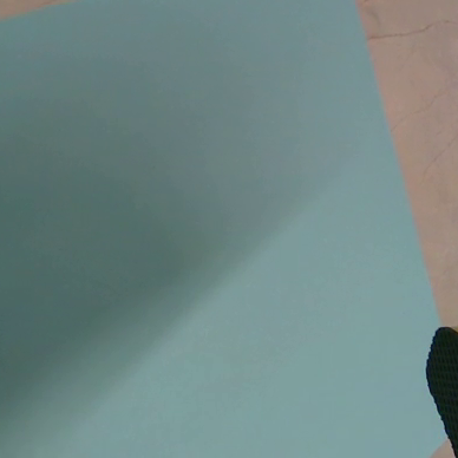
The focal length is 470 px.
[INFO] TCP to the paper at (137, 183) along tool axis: 3 centimeters
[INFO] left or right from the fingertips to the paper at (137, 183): Left
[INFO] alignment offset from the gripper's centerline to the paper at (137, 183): Left by 2 centimeters, up by 2 centimeters
